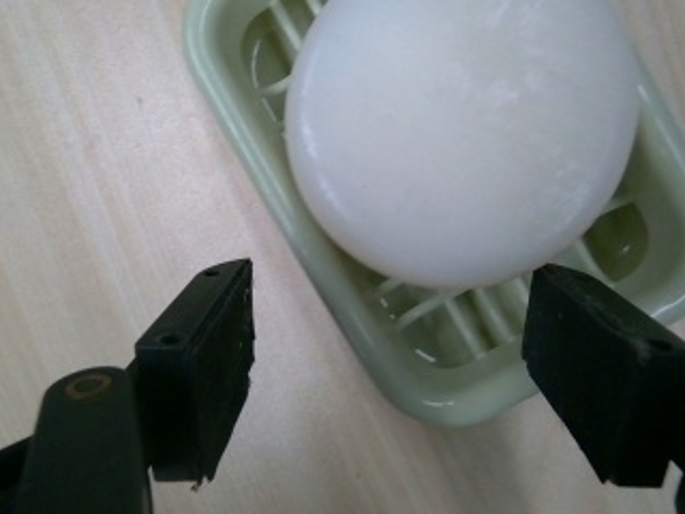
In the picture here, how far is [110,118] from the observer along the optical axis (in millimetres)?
142

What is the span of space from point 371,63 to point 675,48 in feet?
0.320

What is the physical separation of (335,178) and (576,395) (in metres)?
0.057

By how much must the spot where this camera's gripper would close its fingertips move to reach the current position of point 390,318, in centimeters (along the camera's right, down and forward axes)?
(0.3, 1.0, 1.0)

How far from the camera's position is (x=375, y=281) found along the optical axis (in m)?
0.122

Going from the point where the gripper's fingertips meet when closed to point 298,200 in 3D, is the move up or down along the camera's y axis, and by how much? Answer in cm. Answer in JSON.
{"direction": "up", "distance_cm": 2.0}

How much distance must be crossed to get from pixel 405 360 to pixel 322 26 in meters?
0.076

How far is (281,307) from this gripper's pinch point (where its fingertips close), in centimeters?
4.2

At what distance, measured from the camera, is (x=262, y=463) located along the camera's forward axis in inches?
5.79

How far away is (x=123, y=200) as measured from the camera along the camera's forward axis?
144 mm

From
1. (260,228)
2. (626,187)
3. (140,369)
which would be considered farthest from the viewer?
(260,228)

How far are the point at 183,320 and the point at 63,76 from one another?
11.3 centimetres

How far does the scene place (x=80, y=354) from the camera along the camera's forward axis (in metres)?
0.149

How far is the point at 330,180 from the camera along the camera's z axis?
0.293 feet

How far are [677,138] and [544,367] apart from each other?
0.059 m

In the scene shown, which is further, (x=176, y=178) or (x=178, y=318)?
(x=176, y=178)

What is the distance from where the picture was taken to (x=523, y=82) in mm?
82

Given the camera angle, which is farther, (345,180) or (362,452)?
(362,452)

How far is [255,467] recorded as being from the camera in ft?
0.484

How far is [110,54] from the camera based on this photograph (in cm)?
14.1

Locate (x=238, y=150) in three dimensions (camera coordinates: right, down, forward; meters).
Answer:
(-0.024, -0.025, 0.108)

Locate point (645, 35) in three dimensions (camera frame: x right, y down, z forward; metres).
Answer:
(0.083, -0.061, 0.127)

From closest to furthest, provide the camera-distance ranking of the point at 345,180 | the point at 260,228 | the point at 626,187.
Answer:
1. the point at 345,180
2. the point at 626,187
3. the point at 260,228

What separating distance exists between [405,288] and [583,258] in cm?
4.8

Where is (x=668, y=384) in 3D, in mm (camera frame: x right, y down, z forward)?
(46, 18, 65)

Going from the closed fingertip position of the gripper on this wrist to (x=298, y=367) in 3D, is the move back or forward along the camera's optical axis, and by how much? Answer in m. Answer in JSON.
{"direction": "forward", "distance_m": 0.031}

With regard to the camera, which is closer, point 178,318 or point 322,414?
point 178,318
